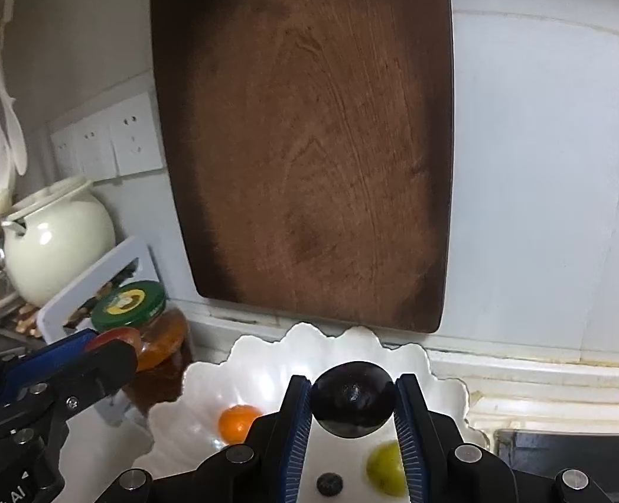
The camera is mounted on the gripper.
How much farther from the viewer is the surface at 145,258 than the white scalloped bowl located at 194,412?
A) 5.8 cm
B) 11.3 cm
B
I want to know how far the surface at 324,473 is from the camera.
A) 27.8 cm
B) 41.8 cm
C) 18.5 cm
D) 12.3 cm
A
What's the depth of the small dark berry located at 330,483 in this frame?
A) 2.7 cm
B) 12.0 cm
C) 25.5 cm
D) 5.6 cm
C
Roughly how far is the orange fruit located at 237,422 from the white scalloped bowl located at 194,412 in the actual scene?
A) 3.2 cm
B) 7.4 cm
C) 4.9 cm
C
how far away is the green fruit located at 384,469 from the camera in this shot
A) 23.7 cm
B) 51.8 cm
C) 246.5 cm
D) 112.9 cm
A
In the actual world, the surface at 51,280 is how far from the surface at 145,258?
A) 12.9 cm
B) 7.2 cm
A
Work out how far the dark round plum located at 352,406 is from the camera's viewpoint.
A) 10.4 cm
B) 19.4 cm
A
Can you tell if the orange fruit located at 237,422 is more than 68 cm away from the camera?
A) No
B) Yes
A
